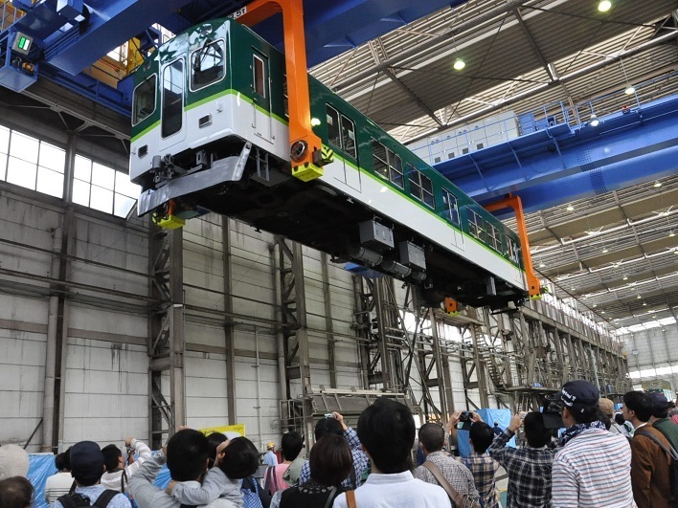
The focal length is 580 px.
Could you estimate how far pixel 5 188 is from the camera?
12.7 meters

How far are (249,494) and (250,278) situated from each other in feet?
45.4

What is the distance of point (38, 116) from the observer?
45.6 ft

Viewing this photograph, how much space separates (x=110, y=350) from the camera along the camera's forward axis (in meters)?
14.0

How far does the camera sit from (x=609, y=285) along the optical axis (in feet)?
152

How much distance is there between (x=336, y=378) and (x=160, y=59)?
1397 centimetres

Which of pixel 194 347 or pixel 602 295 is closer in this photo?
pixel 194 347

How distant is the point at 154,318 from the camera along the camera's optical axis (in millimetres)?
15061

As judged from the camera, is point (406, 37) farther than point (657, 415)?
Yes

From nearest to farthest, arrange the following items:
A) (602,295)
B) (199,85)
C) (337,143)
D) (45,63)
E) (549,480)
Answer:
(549,480), (199,85), (337,143), (45,63), (602,295)

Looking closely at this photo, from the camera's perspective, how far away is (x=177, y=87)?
816 cm

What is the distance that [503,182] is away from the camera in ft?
53.5

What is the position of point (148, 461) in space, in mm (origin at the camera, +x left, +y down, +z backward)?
(1072, 1173, -3311)

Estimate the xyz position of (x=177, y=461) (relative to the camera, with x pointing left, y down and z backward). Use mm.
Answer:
(854, 1101, -3102)

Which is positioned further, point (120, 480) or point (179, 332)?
point (179, 332)

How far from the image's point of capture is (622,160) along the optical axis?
15.6 metres

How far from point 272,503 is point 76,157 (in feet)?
42.0

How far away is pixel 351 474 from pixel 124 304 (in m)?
11.6

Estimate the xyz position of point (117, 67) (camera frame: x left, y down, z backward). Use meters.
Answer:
(5.66, -4.77, -15.01)

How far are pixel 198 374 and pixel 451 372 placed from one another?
1463 cm

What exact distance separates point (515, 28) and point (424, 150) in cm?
504

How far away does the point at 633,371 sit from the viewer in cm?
6384

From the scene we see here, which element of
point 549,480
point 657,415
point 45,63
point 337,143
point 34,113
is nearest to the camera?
point 549,480
